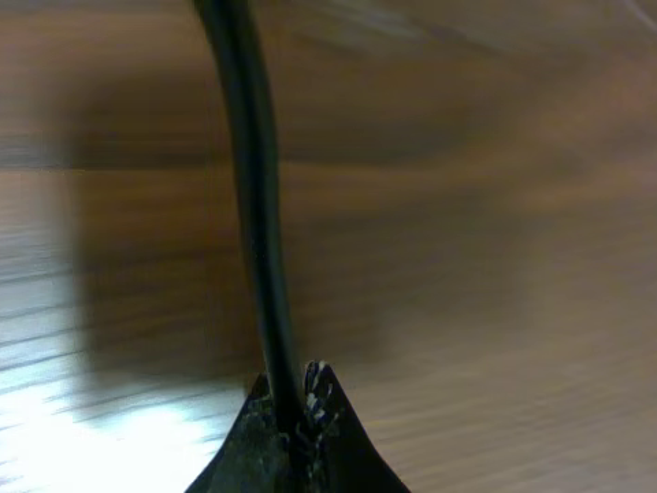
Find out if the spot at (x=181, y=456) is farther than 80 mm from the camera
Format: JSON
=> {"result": true}
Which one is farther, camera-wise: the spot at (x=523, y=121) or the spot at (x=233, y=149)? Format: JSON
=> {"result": "spot at (x=523, y=121)"}
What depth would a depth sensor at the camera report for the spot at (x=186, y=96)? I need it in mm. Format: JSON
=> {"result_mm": 87}
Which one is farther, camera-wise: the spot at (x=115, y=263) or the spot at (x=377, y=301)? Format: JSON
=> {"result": "spot at (x=377, y=301)"}
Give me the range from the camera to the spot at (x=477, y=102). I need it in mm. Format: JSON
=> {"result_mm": 107}
